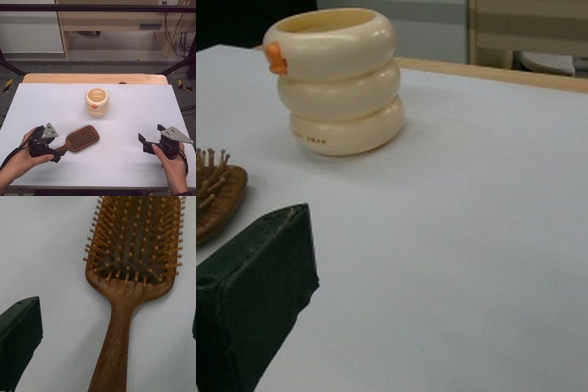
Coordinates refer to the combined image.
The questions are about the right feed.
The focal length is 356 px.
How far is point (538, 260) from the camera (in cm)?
20.4
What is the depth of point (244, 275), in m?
0.07
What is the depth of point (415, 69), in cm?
50.5
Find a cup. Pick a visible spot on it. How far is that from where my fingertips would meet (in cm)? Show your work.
Where the fingertips would meet: pixel (467, 216), depth: about 11.2 cm
Cup: pixel (335, 80), depth: about 26.2 cm
Forward = object depth - fingertip depth = 26.2 - 11.2 = 15.0 cm
Right of the fingertips: about -8.6 cm
Down from the fingertips: about -9.1 cm
Straight-line distance = sqrt(forward^2 + right^2 + down^2) = sqrt(15.0^2 + (-8.6)^2 + (-9.1)^2) = 19.5 cm
